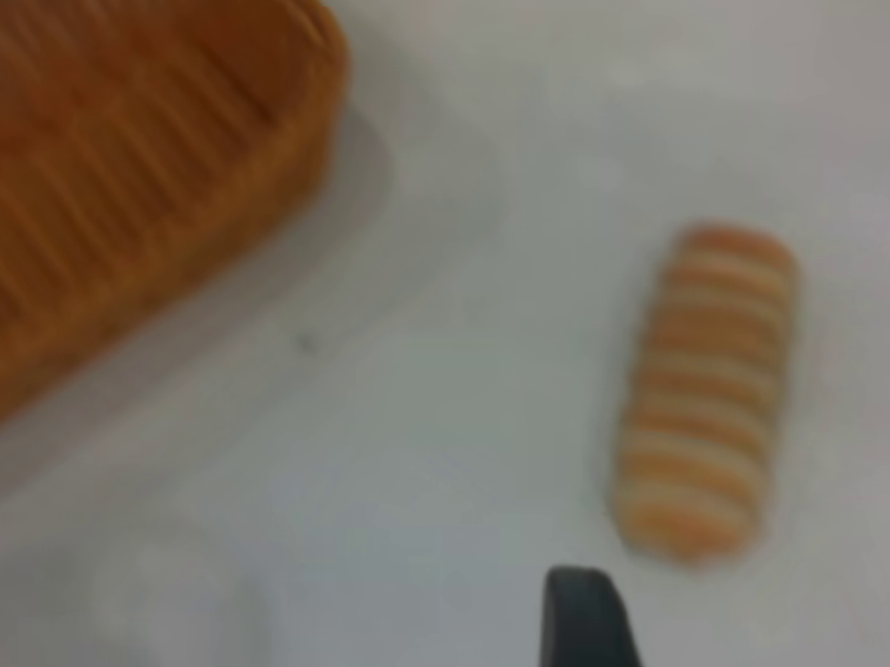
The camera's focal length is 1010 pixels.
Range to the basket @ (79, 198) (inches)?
20in.

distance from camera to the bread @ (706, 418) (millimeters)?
395mm.

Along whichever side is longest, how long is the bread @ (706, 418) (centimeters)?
14cm.

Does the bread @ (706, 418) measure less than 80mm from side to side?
Yes.

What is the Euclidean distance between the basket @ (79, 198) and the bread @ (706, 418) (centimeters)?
33cm.

